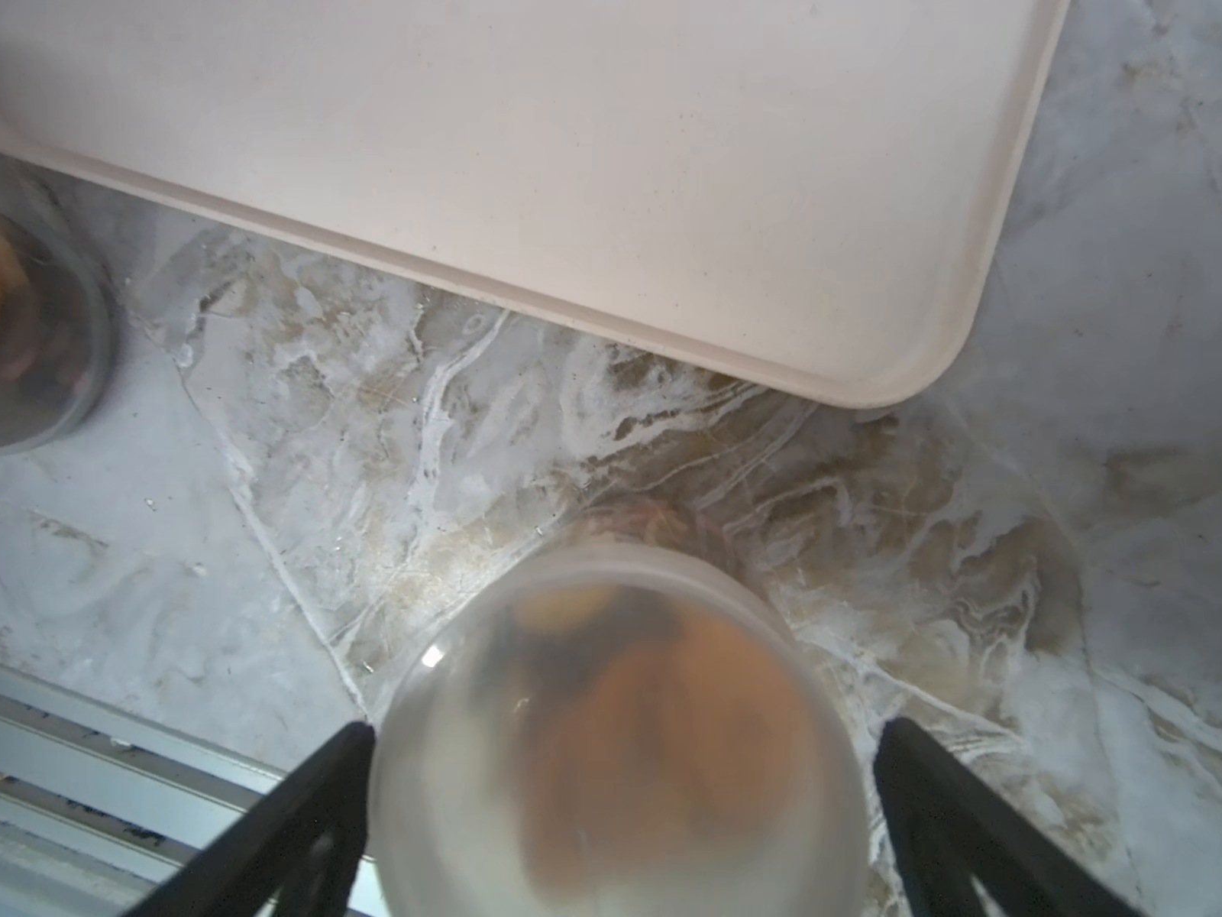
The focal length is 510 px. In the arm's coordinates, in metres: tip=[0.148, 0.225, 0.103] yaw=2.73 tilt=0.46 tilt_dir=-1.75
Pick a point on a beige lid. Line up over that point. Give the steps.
Beige lid: pixel (719, 183)
Going straight down, the gripper lands at: (661, 601)
Error right in the image ≈ 0.020 m
Error up in the image ≈ 0.135 m
Image right, in the arm's axes = (cos(yaw), sin(yaw)) = (cos(2.73), sin(2.73)) = (-0.916, 0.400)
Image up, in the arm's axes = (-sin(yaw), cos(yaw)) = (-0.400, -0.916)
Move = error right * image right + error up * image up = 0.020 * (-0.916, 0.400) + 0.135 * (-0.400, -0.916) = (-0.072, -0.116) m
New position = tip + move = (0.148, 0.225) + (-0.072, -0.116) = (0.076, 0.109) m
Distance to move = sqrt((-0.072)^2 + (-0.116)^2) = 0.137 m
Lined up before moving (within 0.02 m)? 0.137 >= 0.02, so no
